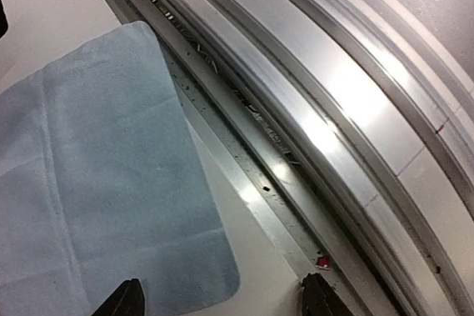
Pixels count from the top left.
- fingertip-to-light-blue cloth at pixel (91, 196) distance: 7 centimeters
